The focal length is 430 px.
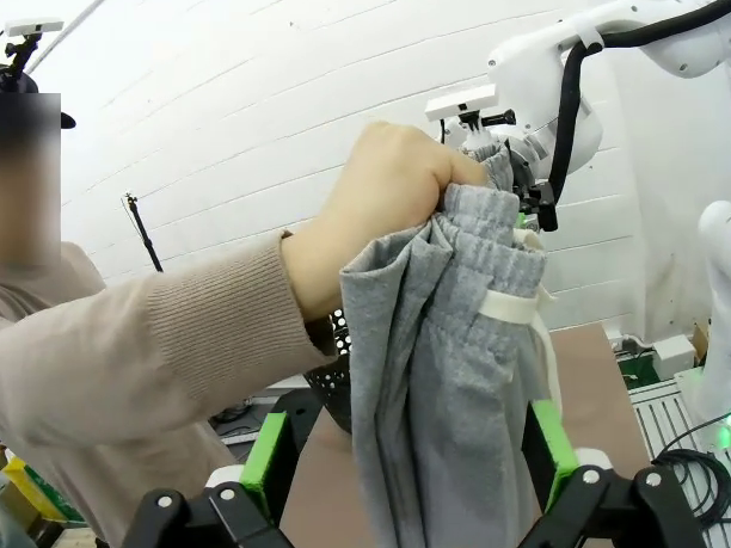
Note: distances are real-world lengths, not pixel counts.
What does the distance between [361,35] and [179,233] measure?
1.371 meters

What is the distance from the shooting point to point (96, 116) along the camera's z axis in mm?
1989

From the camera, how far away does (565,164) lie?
0.433 m

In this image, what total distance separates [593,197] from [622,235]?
22.0cm

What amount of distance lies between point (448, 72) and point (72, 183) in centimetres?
226.1

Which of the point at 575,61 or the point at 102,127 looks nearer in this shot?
the point at 575,61

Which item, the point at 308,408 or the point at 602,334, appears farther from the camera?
the point at 308,408

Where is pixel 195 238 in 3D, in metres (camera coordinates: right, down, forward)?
(-0.899, -0.190, 2.161)

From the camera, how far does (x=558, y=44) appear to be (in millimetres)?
421

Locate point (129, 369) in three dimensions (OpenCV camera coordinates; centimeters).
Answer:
(-13.5, 5.5, 21.8)

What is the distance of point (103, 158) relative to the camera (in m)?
2.093

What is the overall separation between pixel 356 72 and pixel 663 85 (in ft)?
4.191

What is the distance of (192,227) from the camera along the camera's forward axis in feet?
7.022

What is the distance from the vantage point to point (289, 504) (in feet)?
2.093

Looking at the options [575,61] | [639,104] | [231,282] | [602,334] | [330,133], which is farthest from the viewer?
[330,133]

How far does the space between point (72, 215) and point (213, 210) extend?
1.151m

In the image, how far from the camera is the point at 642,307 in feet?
5.572

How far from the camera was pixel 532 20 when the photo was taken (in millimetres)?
1446

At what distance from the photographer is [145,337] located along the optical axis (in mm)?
216

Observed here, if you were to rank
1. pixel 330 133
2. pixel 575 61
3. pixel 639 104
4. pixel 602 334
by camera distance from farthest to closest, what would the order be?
pixel 330 133 → pixel 639 104 → pixel 602 334 → pixel 575 61

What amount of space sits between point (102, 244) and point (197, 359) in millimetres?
2647

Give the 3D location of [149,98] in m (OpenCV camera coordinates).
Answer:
(-1.099, -0.899, 1.892)

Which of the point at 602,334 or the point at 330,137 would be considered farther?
the point at 330,137
